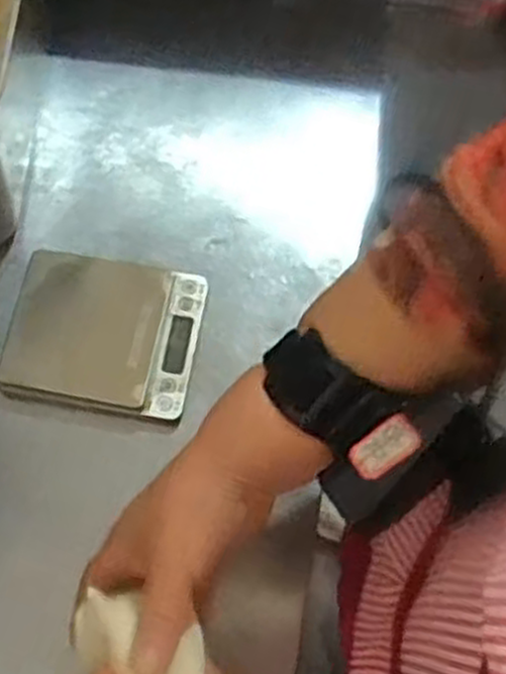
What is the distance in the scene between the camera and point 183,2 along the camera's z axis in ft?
2.240

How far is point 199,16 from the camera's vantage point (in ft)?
2.277

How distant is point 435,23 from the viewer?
0.678 metres

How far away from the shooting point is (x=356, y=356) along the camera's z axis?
1.186 ft

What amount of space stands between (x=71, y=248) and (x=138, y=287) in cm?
6.6

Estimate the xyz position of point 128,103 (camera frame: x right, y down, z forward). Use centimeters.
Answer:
(-9.8, -17.5, 62.5)

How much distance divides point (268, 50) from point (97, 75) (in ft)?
0.538

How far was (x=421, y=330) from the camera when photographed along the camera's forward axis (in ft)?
1.151

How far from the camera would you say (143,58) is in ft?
2.094

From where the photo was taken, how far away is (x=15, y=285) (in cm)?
55.3

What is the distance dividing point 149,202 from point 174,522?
29.4 cm

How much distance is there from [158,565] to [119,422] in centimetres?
16.3

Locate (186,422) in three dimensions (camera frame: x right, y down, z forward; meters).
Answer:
(-0.044, 0.057, 0.513)

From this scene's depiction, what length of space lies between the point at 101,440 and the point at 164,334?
0.269ft

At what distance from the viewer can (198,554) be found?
371 millimetres

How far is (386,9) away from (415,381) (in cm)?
41.1

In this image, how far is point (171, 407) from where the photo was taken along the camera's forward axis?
1.680ft

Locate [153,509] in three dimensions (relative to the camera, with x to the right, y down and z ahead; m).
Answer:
(-0.050, 0.086, 0.384)
